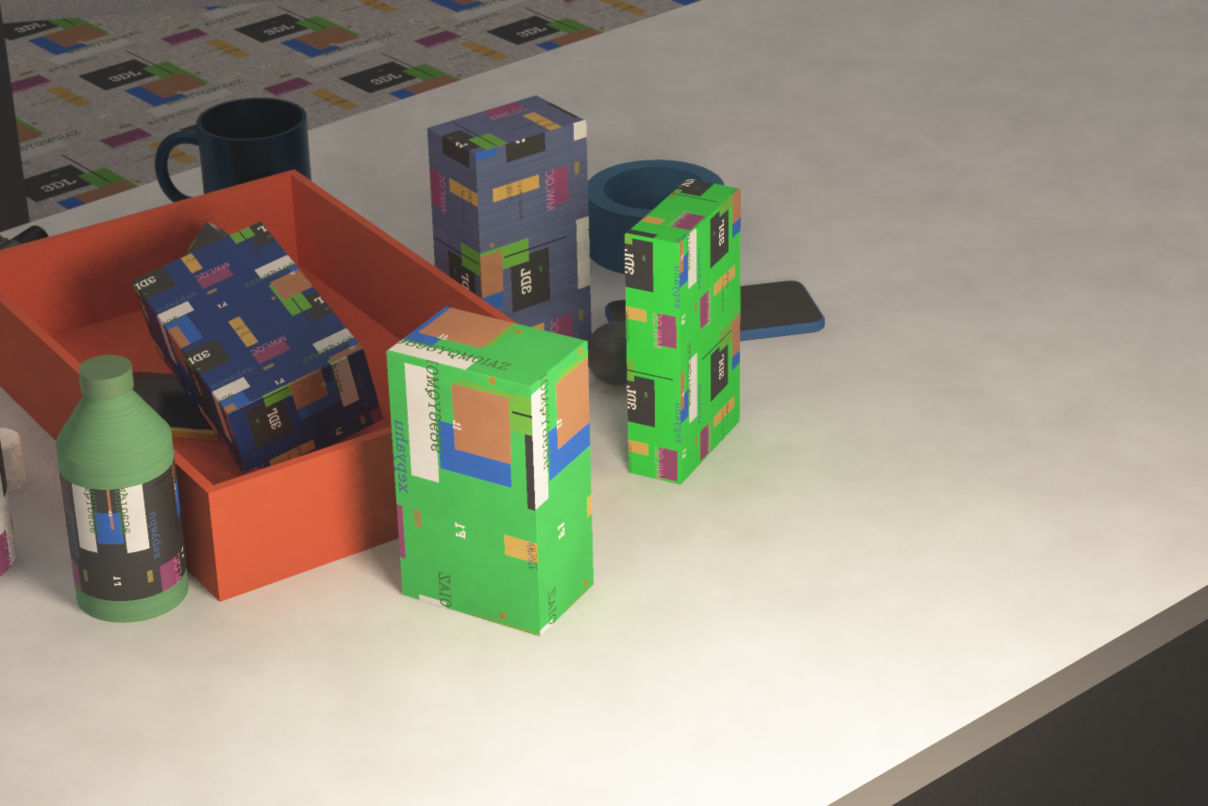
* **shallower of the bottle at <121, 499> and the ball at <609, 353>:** The bottle.
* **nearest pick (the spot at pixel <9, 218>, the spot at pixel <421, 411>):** The spot at pixel <421, 411>.
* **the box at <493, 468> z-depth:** 152 cm.
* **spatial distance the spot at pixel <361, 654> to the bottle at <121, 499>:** 16 cm.
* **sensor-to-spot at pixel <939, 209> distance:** 206 cm.
